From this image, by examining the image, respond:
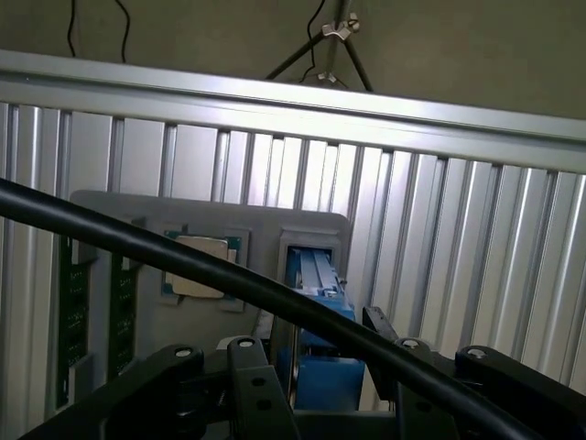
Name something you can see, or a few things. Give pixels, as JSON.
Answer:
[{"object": "black cable", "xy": [138, 239]}]

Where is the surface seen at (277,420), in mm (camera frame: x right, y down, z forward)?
(-3, 38, 69)

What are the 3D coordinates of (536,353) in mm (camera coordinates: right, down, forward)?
(185, 98, 270)

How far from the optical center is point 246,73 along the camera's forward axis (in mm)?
1104

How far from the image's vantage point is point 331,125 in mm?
259

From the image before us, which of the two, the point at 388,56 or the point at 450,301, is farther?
the point at 388,56

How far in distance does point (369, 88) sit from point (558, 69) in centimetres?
72.9

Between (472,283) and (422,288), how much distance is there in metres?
0.038

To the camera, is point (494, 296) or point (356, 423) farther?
point (494, 296)

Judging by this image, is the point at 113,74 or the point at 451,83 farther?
the point at 451,83

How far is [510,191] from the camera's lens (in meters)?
0.261

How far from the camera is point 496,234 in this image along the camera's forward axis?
0.263 m

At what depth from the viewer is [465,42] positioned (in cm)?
109.4

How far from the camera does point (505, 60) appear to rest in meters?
1.094

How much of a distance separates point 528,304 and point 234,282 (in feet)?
0.902

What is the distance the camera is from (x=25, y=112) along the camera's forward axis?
26.2 centimetres

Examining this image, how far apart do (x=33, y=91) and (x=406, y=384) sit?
1.025 ft

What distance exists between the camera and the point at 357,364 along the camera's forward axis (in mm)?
104
